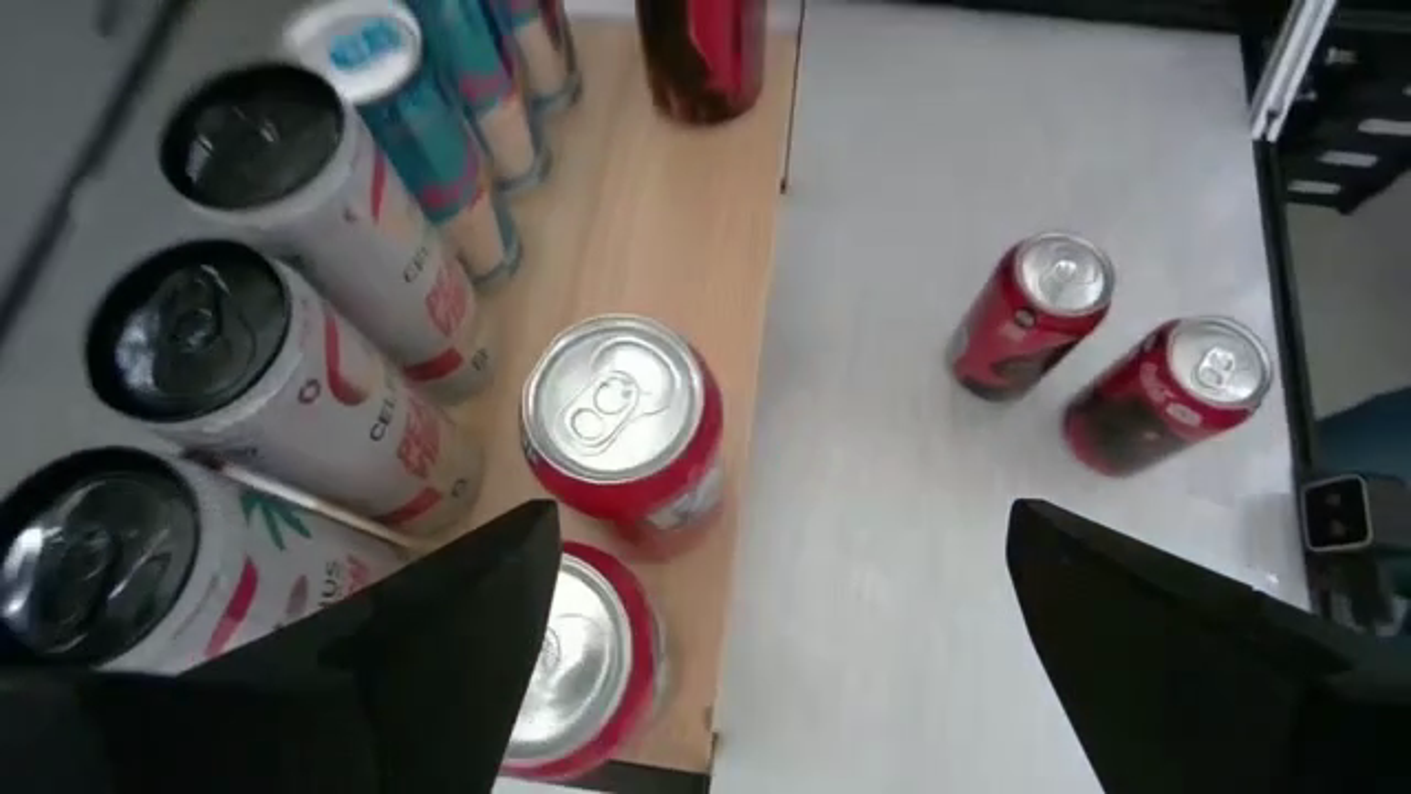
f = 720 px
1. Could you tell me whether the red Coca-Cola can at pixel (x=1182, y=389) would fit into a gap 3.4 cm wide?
nope
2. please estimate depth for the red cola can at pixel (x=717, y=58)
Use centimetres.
approximately 34.8 cm
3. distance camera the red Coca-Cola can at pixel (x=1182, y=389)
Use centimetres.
approximately 36.6 cm
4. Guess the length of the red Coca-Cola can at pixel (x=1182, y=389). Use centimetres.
approximately 12.2 cm
